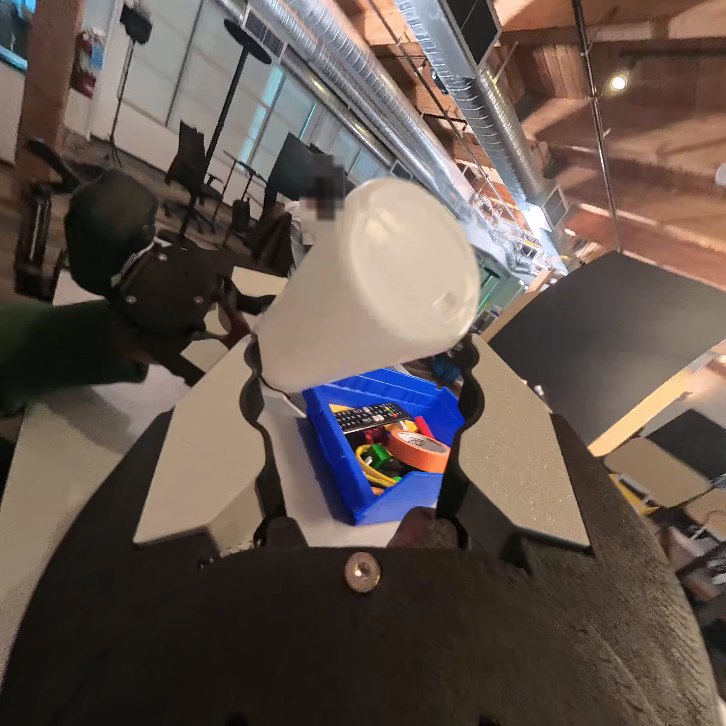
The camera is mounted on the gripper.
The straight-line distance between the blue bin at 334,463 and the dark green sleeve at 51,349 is 278 mm.
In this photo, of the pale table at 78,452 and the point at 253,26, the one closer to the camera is the pale table at 78,452.
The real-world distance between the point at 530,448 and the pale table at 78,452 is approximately 319 mm.
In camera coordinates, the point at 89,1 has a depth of 3515 mm.
